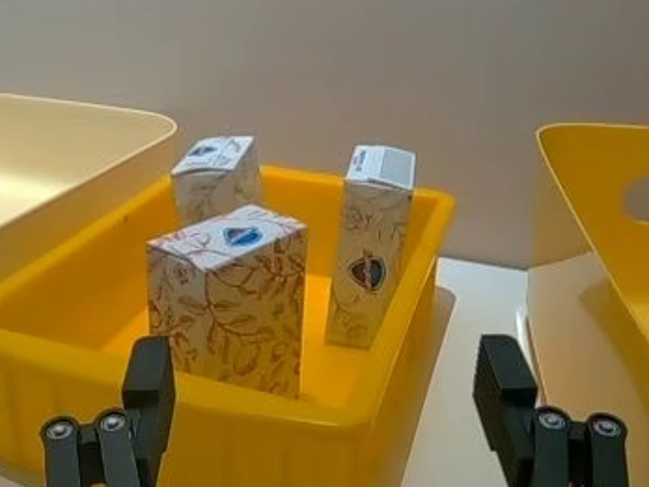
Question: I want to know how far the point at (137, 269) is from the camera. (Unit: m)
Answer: It's 0.423 m away.

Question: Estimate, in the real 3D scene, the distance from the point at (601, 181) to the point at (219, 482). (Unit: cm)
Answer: roughly 29.4 cm

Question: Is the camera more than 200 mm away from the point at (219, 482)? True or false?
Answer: true

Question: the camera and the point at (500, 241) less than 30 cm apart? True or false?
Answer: false

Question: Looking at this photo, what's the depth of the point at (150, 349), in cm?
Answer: Estimated at 16.8 cm.

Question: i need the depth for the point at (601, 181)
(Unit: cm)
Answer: I'd say 44.7 cm.

